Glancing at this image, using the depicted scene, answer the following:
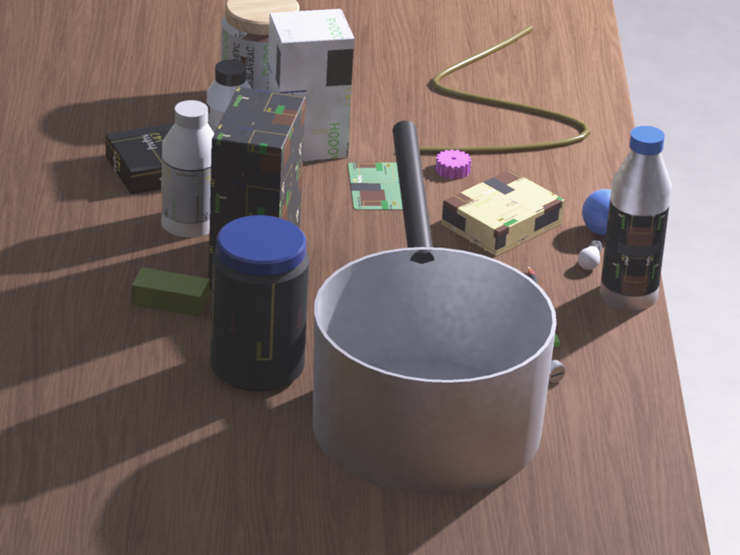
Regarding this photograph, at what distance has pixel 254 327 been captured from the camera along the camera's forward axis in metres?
2.395

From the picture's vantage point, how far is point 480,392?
227.7 cm

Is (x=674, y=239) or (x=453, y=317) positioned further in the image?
(x=674, y=239)

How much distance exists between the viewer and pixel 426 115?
2852 millimetres

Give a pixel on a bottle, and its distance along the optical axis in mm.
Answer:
[637,224], 2524 mm

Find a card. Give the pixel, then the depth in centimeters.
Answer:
(375, 186), 273.2 centimeters

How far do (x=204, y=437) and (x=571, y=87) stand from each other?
0.719m

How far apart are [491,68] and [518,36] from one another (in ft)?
0.232

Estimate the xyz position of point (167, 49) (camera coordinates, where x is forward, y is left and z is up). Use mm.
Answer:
(2942, 209, 236)

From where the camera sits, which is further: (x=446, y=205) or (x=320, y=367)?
(x=446, y=205)

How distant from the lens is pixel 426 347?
97.63 inches

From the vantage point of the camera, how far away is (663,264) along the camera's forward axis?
423.7 cm

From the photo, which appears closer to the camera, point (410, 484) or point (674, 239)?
point (410, 484)

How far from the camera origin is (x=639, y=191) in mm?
2508

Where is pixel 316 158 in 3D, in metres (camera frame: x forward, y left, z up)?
(2.767, 0.052, 0.116)

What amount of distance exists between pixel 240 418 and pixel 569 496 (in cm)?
28.8

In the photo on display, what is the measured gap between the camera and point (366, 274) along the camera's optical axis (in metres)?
2.420

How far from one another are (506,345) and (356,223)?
284 millimetres

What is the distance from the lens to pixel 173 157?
102.30 inches
